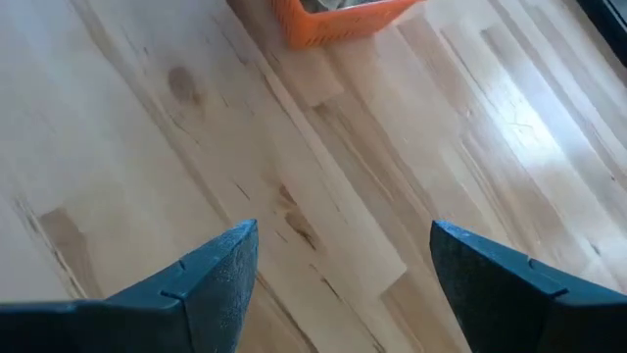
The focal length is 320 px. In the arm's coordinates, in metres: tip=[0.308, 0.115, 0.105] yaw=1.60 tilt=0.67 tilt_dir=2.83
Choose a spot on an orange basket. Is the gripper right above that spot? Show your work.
Orange basket: at (312, 29)
Spot straight below the gripper: (288, 248)
Offset right in the image ≈ 0.004 m
Offset up in the image ≈ 0.145 m
Image right, in the arm's axes = (cos(yaw), sin(yaw)) = (cos(1.60), sin(1.60)) = (-0.029, 1.000)
Image up, in the arm's axes = (-sin(yaw), cos(yaw)) = (-1.000, -0.029)
Move = offset right × image right + offset up × image up = 0.004 × (-0.029, 1.000) + 0.145 × (-1.000, -0.029) = (-0.145, 0.000) m
Goal = tip + move = (0.308, 0.115) + (-0.145, 0.000) = (0.163, 0.115) m
Length of the move = √((-0.145)² + 0.000²) = 0.145 m
Lined up (within 0.02 m)? 0.145 ≥ 0.02, so no
